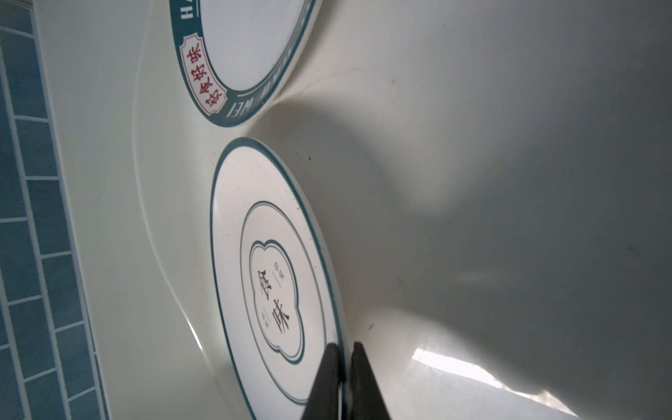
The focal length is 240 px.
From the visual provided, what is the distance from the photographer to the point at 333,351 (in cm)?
8.6

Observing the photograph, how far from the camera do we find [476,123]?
0.08 meters

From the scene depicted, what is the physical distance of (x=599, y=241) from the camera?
0.205 ft

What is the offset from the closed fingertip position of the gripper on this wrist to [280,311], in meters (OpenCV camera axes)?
(-0.037, 0.004, 0.053)

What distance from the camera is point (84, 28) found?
0.564 feet

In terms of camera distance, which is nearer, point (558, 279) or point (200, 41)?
point (558, 279)

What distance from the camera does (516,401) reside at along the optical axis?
0.08 m

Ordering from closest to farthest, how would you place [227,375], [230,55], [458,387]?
[458,387] < [230,55] < [227,375]

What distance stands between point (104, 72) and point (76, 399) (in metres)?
0.59

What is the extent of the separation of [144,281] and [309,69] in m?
0.21

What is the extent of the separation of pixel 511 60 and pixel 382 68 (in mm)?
42

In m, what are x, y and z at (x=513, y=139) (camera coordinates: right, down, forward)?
(0.051, -0.022, 0.070)

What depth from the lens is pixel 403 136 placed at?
9.0cm

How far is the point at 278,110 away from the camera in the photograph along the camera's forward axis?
0.455 feet

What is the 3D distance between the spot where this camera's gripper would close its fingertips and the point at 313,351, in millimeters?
40

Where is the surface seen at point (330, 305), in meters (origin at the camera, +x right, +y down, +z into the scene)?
(-0.004, 0.031, 0.089)

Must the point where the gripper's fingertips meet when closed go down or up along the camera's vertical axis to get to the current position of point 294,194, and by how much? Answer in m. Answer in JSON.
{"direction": "up", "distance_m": 0.061}

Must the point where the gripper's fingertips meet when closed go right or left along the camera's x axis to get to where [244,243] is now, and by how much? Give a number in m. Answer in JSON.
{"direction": "left", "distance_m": 0.067}

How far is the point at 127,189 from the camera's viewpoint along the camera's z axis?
196 millimetres

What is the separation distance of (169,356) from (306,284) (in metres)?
0.18

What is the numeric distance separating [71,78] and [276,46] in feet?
0.55

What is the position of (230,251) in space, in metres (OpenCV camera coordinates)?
(-0.083, 0.023, 0.178)

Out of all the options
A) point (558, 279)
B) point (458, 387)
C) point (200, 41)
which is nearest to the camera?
point (558, 279)

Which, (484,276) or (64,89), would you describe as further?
(64,89)

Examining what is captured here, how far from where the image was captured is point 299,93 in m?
0.12

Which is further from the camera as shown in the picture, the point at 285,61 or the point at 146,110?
the point at 146,110

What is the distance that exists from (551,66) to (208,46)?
0.21m
